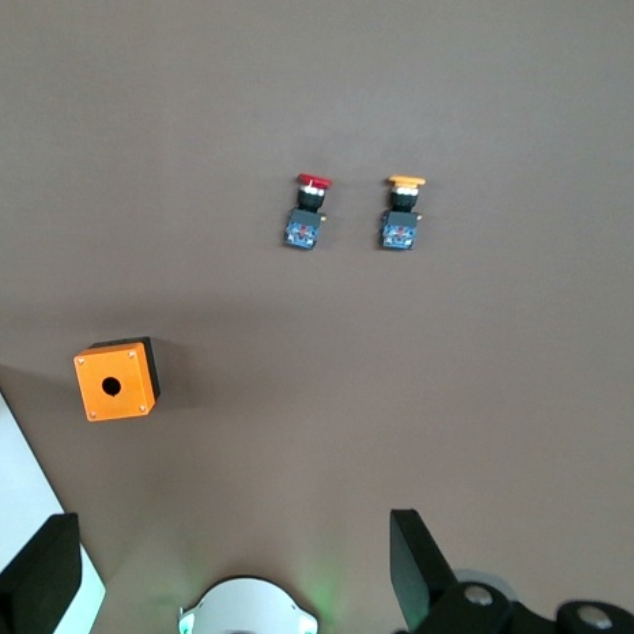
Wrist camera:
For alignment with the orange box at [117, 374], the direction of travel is left.
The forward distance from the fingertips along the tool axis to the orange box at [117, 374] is 0.42 meters.
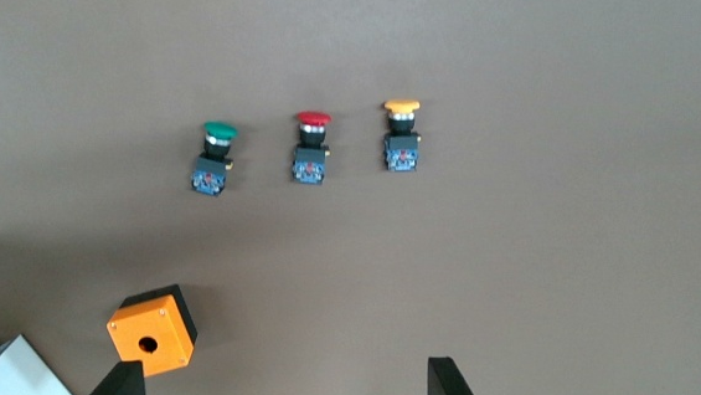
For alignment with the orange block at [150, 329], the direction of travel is left.
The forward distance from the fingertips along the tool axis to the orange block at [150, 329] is 0.37 meters.
